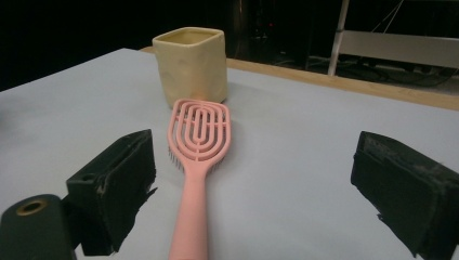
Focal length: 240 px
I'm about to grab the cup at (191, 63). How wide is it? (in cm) 9.7
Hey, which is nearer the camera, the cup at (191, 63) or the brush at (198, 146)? brush
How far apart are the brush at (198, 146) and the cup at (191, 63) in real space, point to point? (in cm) 11.5
